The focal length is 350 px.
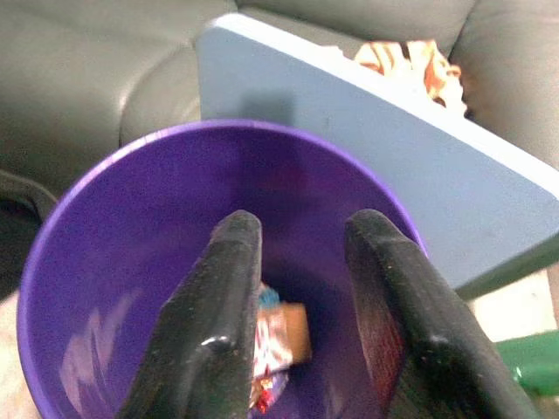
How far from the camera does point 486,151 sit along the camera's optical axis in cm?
26.7

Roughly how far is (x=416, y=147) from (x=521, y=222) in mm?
103

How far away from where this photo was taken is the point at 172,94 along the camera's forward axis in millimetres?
538

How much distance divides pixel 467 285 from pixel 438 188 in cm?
11.9

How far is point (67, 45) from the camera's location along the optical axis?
570 millimetres

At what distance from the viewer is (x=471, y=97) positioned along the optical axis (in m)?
0.627

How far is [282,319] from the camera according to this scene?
0.446 metres

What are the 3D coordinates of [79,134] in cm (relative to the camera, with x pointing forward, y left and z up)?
(56.3, 32.0, 11.6)

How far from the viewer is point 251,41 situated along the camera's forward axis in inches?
12.23

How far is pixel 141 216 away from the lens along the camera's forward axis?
0.313 metres

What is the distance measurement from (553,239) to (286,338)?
29.7 cm

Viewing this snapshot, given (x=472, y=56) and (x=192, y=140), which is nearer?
(x=192, y=140)

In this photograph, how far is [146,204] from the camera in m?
0.311

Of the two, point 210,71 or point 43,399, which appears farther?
point 210,71

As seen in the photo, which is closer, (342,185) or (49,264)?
(49,264)

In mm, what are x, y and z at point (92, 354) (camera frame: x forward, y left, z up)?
(261, 139, -110)

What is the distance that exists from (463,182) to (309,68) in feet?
0.521

